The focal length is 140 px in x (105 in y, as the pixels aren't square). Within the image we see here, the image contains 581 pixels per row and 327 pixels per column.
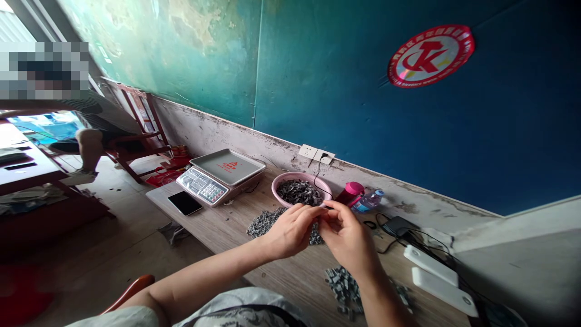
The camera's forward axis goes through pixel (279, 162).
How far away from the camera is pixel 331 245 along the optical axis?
202 mm

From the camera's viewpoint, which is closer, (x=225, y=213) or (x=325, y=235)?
(x=325, y=235)

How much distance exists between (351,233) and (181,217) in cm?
65.1

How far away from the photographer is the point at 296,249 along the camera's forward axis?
215mm

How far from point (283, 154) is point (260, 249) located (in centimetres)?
69.6

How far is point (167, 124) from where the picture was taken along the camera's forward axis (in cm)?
152.4

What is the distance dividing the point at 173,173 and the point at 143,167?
968mm

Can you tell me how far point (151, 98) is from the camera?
1.164 m

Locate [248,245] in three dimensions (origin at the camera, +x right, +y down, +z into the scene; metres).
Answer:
(-0.052, 0.185, 0.240)

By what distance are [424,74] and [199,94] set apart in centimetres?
109.0

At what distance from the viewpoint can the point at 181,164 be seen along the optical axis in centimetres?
164.7

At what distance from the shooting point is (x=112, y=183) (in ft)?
5.366

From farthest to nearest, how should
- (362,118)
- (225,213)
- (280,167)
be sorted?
(280,167) → (225,213) → (362,118)

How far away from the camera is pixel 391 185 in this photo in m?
0.638

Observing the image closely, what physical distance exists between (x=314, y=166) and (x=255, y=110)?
52.0cm

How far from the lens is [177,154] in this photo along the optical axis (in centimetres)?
167.6

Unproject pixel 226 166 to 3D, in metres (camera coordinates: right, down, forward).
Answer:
(-0.278, 0.027, 0.754)

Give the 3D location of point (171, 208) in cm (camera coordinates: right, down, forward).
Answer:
(-46.3, 26.1, 60.9)

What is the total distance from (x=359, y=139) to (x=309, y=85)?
1.137 ft

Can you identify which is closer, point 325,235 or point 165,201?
point 325,235

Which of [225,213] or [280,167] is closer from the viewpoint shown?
[225,213]

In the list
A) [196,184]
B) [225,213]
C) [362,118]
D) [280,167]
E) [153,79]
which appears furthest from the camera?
[153,79]

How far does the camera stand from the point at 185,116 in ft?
3.969
